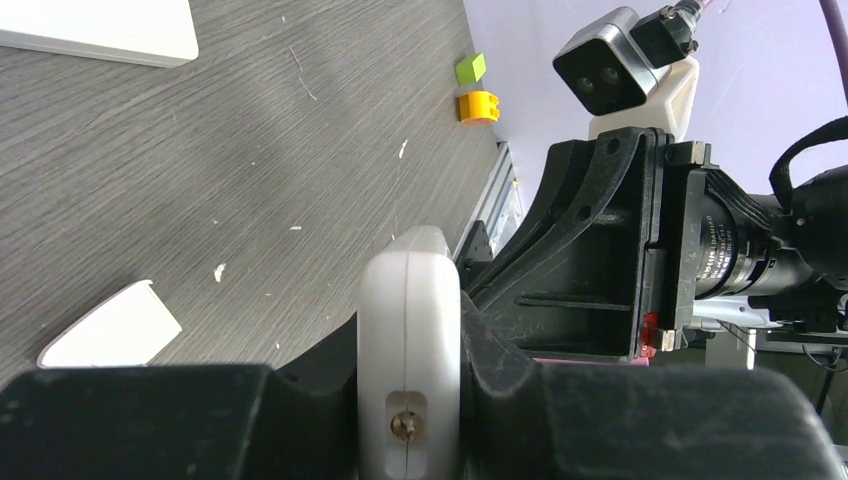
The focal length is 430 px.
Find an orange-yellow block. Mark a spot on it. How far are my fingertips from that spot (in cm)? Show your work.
Where the fingertips would meet: at (414, 294), depth ≈ 14.9 cm
Orange-yellow block: at (478, 102), depth ≈ 53.7 cm
Ahead = object depth − fingertip depth = 53.7 − 14.9 = 38.8 cm
Right of the fingertips ≈ 7.1 cm
Down from the fingertips ≈ -19.1 cm
Total distance = √(ahead² + right² + down²) = √(38.8² + 7.1² + (-19.1)²) = 43.8 cm
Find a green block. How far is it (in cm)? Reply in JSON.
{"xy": [472, 64], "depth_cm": 54.0}
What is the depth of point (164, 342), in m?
0.204
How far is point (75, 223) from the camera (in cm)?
17.5
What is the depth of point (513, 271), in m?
0.184
